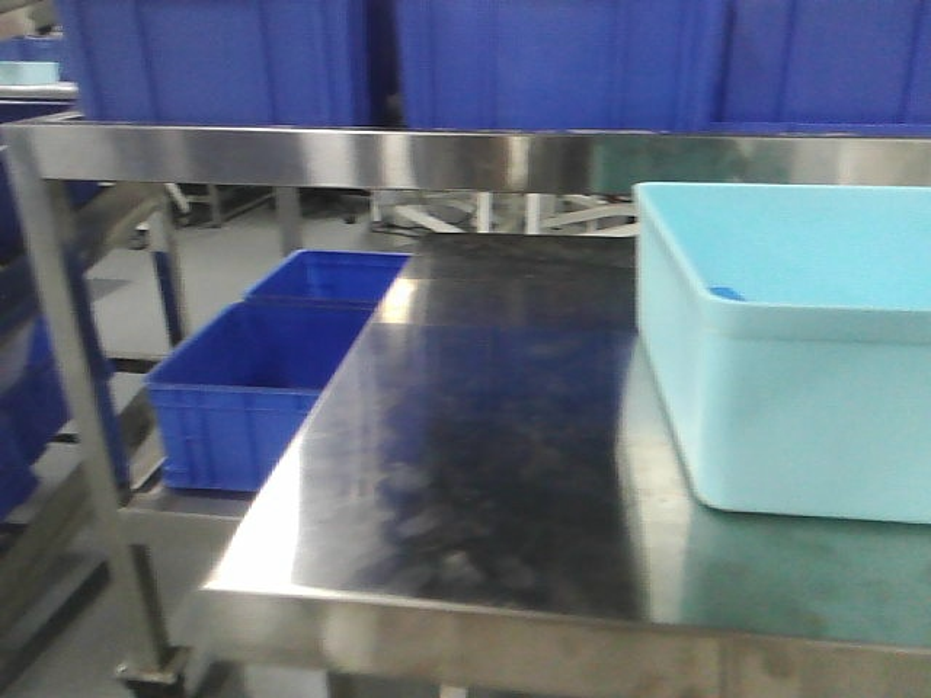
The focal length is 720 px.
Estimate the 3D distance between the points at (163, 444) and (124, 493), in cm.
8.7
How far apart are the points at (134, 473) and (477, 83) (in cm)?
72.6
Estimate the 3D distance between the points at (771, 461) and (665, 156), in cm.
46.9
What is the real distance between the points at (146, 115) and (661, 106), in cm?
56.7
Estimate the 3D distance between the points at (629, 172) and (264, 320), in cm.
73.9
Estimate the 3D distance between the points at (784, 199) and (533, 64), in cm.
37.4
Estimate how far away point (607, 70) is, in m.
0.751
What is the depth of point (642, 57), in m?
0.748
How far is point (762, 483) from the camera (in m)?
0.299
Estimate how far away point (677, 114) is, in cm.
76.5
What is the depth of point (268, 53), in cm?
76.4
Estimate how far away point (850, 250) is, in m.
0.480
